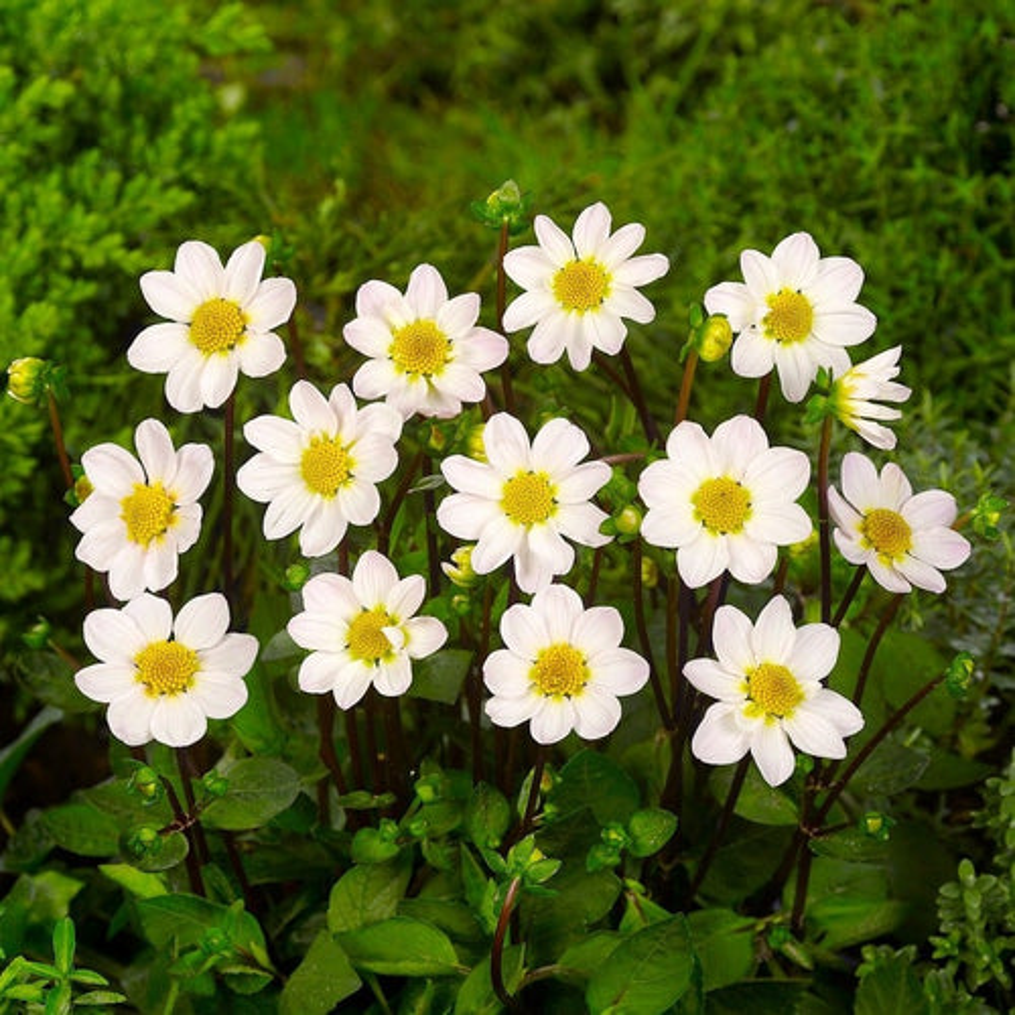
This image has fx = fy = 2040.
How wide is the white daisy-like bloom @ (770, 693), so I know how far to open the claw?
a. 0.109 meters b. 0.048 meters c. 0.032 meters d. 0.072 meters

b

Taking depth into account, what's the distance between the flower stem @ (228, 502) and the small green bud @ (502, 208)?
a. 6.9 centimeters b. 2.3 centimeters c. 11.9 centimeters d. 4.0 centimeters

c

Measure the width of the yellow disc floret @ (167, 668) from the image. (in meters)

0.017 meters

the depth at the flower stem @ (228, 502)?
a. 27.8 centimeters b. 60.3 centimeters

b

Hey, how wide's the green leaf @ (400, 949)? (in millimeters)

17 millimeters

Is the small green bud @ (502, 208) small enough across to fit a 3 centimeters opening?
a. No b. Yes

b

